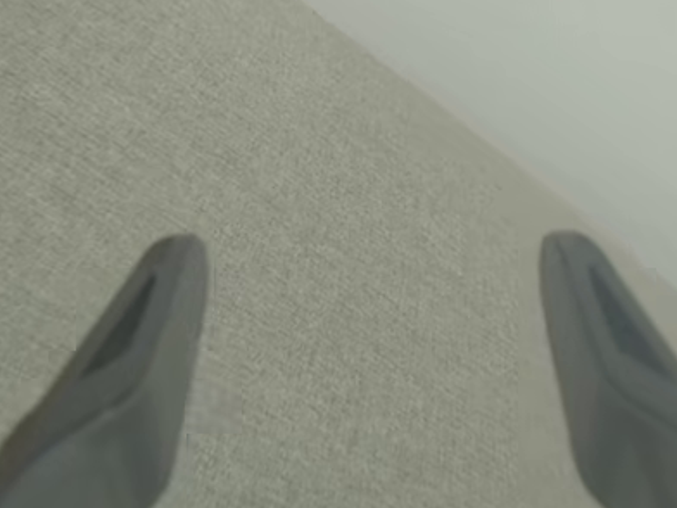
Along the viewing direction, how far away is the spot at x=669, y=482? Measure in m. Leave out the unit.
0.071
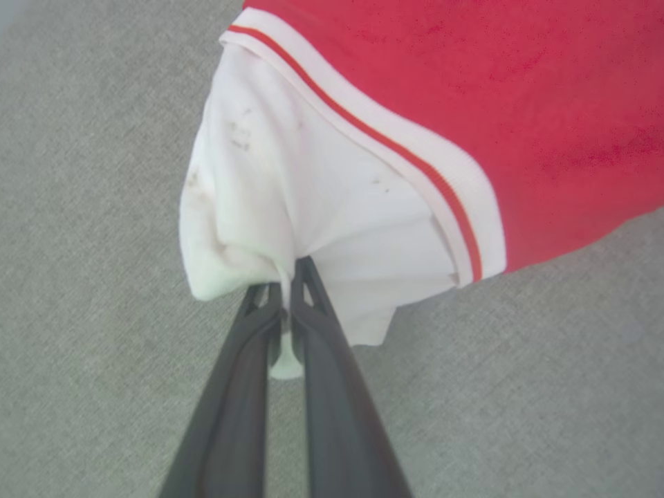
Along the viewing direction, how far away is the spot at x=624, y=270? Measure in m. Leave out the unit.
0.163
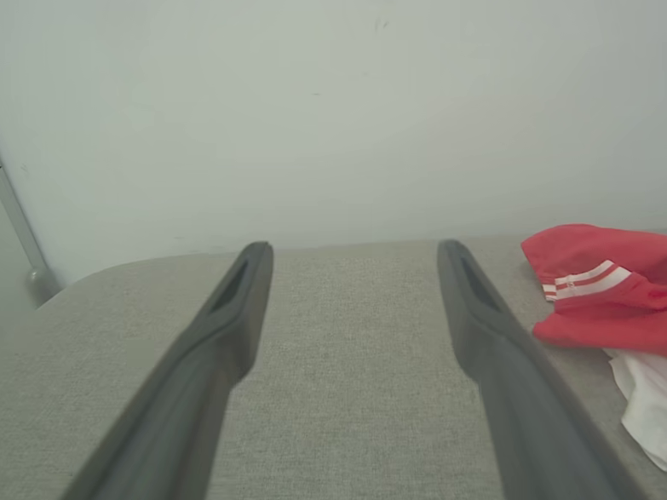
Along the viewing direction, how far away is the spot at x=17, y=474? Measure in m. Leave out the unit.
0.274
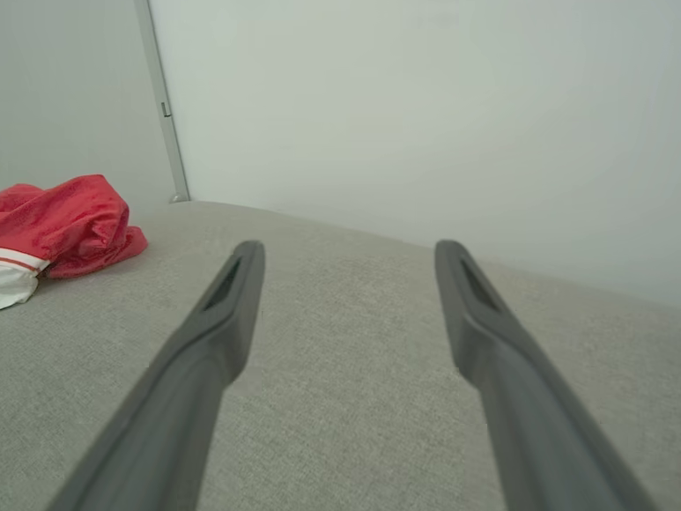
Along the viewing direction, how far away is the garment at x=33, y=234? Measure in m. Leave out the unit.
0.425
